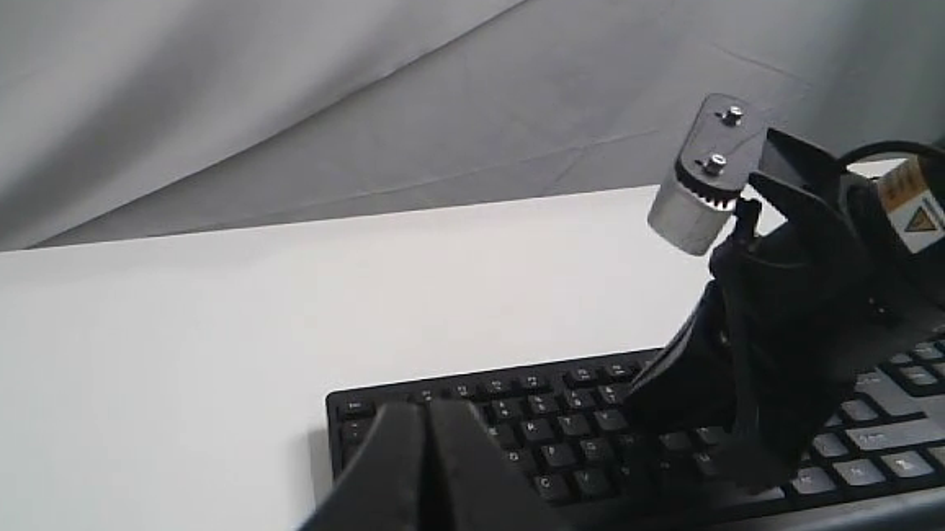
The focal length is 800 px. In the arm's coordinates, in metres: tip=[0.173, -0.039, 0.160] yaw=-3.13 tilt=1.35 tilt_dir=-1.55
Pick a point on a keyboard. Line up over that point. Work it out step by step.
Keyboard: at (551, 414)
Where the gripper would land: below the picture
Error right in the picture ≈ 0.058 m
Error up in the picture ≈ 0.208 m
Picture right, in the arm's axes = (cos(yaw), sin(yaw)) = (cos(-3.13), sin(-3.13)) = (-1.000, -0.012)
Picture up, in the arm's axes = (-sin(yaw), cos(yaw)) = (0.012, -1.000)
Move = error right × picture right + error up × picture up = 0.058 × (-1.000, -0.012) + 0.208 × (0.012, -1.000) = (-0.056, -0.209) m
Target = tip + move = (0.173, -0.039) + (-0.056, -0.209) = (0.117, -0.248) m
Length of the move = √((-0.056)² + (-0.209)²) = 0.216 m
Lined up before moving (within 0.02 m)? 0.216 ≥ 0.02, so no
